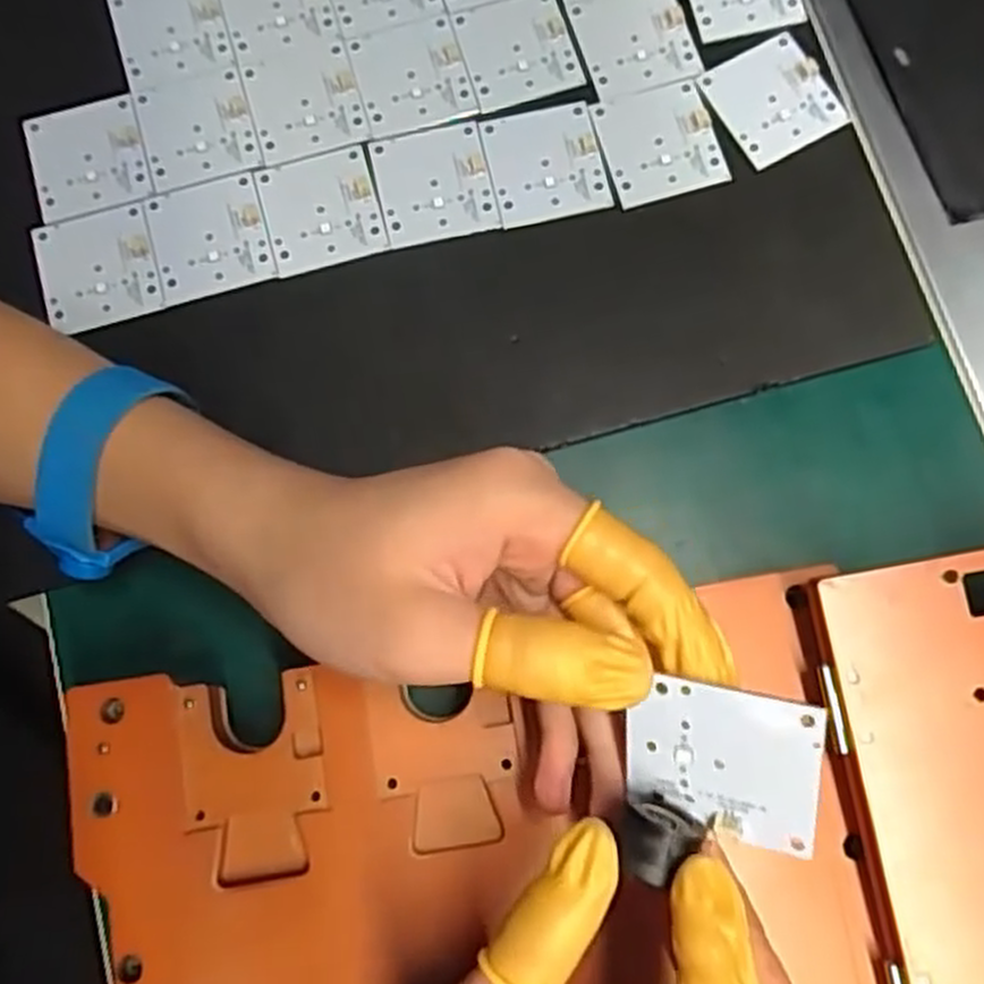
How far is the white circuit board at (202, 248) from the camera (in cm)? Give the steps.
Edge pixels: (154, 254), (265, 224)
Real size ≈ 4.4 cm
Size in the image = √((265 − 154)² + (254 − 224)²) = 115 px
Focal length ≈ 900 px
Depth = focal length × real size / size in the image = 900 × 4.4 / 115 = 34.4 cm
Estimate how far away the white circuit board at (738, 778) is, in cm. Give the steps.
Edge pixels: (625, 744), (820, 784)
Real size ≈ 4.9 cm
Size in the image = √((820 − 625)² + (784 − 744)²) = 199 px
Depth = focal length × real size / size in the image = 900 × 4.9 / 199 = 22.2 cm
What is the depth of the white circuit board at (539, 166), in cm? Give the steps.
Edge pixels: (491, 177), (600, 153)
Real size ≈ 4.4 cm
Size in the image = √((600 − 491)² + (177 − 153)²) = 112 px
Depth = focal length × real size / size in the image = 900 × 4.4 / 112 = 35.4 cm
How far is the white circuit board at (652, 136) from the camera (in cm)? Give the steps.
Edge pixels: (604, 157), (713, 128)
Real size ≈ 4.4 cm
Size in the image = √((713 − 604)² + (157 − 128)²) = 113 px
Depth = focal length × real size / size in the image = 900 × 4.4 / 113 = 35.0 cm
